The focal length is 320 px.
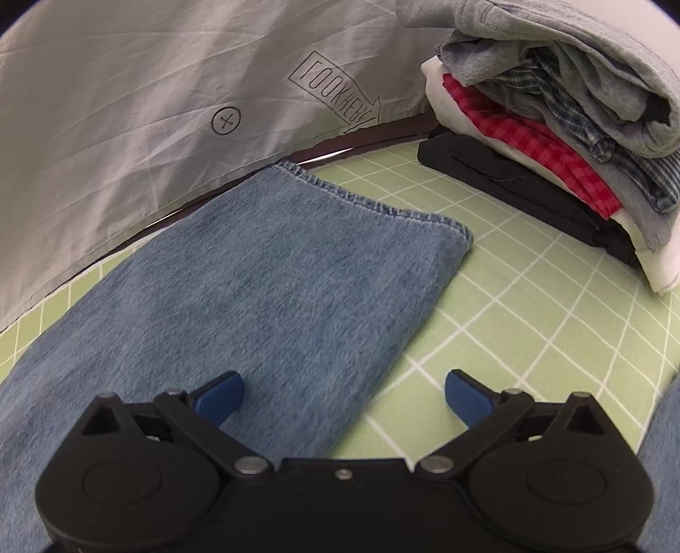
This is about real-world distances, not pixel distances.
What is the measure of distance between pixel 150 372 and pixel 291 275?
10.6 cm

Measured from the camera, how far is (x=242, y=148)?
256 millimetres

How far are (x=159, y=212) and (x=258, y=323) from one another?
0.170 meters

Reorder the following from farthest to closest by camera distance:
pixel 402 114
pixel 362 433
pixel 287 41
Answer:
pixel 402 114, pixel 287 41, pixel 362 433

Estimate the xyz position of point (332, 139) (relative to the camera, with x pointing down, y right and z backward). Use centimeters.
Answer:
(-16.6, -1.6, -31.0)

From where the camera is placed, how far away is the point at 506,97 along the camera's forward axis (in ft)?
0.686

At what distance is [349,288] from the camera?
186mm

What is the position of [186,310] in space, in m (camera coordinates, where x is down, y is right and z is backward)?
(0.010, -0.099, -0.178)

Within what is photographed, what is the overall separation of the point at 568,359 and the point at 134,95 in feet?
1.199

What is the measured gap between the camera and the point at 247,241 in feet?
0.744

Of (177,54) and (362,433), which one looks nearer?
(362,433)

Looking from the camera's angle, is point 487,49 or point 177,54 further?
point 177,54

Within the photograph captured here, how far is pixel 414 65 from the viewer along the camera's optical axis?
0.277 meters

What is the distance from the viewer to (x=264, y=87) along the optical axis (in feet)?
0.738

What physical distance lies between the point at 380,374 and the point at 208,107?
0.245m

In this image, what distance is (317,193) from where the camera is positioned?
0.264 metres

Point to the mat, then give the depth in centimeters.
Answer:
[531,323], 17.4 centimeters

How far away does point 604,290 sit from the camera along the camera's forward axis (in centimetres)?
19.2
